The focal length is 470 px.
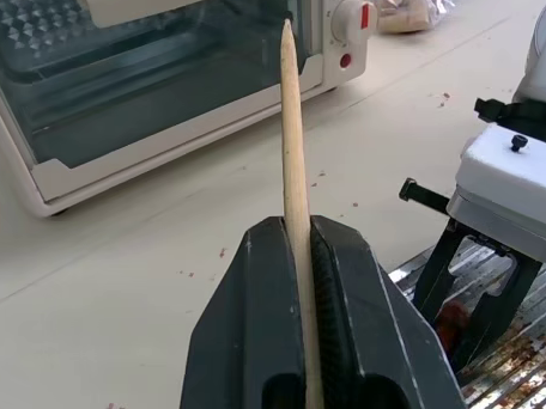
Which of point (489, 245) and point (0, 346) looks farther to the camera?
point (0, 346)

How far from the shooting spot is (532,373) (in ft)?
0.77

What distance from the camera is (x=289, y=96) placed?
0.13 meters

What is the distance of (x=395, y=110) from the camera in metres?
0.43

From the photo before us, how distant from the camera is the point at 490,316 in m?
0.23

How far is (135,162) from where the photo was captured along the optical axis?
1.184 ft

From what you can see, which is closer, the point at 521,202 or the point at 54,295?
the point at 521,202

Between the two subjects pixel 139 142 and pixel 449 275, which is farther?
pixel 139 142

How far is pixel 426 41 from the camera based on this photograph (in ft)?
1.73

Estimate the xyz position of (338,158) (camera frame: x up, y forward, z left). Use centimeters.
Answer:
(3.8, 38.5, -5.3)

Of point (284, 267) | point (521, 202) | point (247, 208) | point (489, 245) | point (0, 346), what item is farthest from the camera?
point (247, 208)

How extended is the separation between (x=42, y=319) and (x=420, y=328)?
0.927 feet

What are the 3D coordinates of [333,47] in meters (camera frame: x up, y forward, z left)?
(0.138, 0.412, -0.053)

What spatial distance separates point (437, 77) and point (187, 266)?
1.037 ft

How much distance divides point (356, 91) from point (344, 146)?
91 millimetres

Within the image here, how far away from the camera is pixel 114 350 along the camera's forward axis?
0.27 metres

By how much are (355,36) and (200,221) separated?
20.6cm

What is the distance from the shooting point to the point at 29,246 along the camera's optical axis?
13.45 inches

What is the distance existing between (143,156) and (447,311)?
0.790 ft

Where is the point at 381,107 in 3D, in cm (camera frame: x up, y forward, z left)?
(9.1, 43.8, -10.0)

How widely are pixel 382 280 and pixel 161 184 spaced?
12.92 inches

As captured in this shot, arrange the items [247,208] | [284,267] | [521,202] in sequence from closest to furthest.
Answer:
[284,267], [521,202], [247,208]

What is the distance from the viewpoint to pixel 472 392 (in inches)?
9.05
